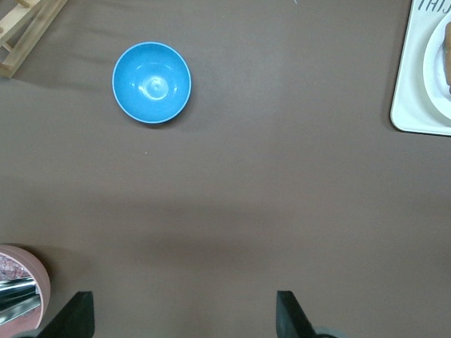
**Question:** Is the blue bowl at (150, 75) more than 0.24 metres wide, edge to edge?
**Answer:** nope

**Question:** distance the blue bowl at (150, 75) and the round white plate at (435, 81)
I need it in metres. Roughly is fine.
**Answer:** approx. 0.53 metres

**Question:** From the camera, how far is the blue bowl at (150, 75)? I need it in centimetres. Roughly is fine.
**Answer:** approx. 56 centimetres

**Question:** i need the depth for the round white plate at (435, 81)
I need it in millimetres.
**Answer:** approx. 577 millimetres

